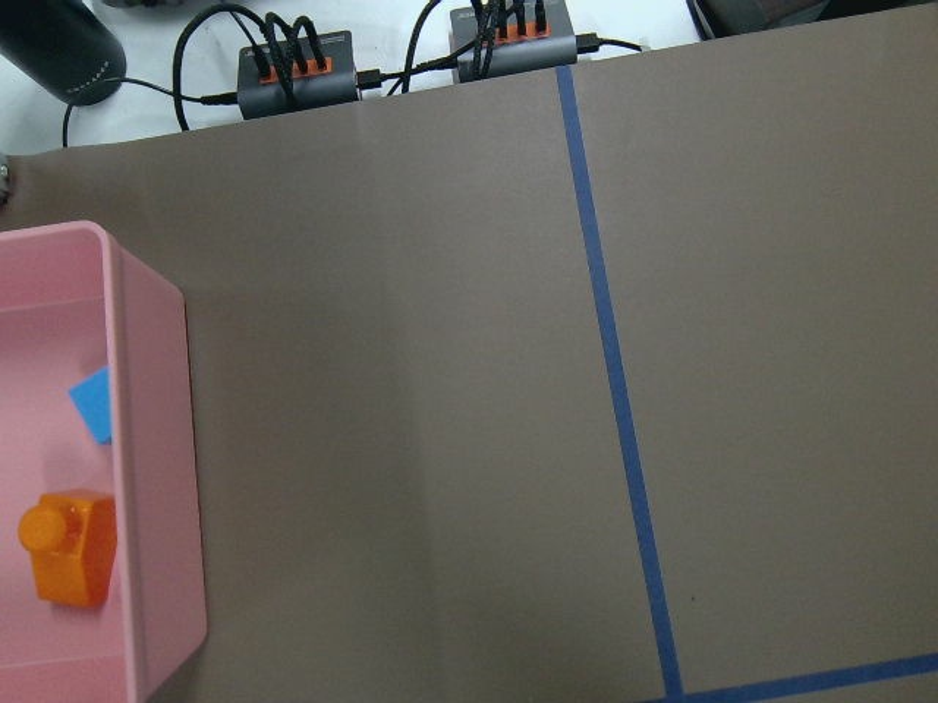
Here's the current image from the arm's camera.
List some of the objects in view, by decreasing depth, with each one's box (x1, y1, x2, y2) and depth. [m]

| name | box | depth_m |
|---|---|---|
| black cylinder | [0, 0, 126, 105] | 0.508 |
| pink plastic bin | [0, 223, 207, 703] | 0.436 |
| blue block | [69, 366, 111, 444] | 0.394 |
| orange toy block | [19, 491, 117, 608] | 0.366 |

